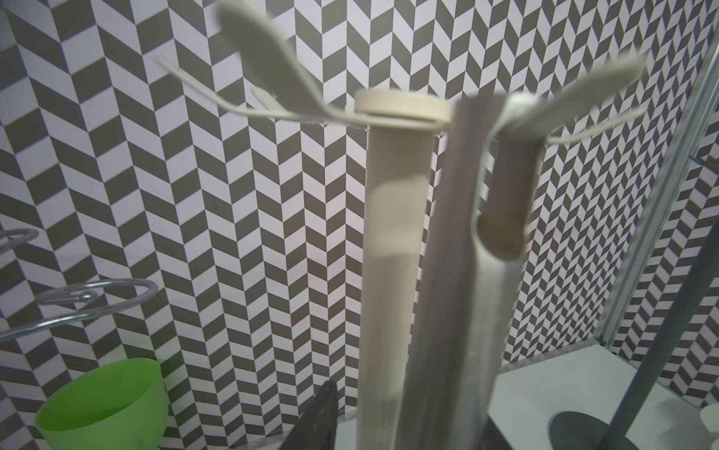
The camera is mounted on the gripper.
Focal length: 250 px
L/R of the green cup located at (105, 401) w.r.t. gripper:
left
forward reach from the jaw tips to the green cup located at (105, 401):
11 cm
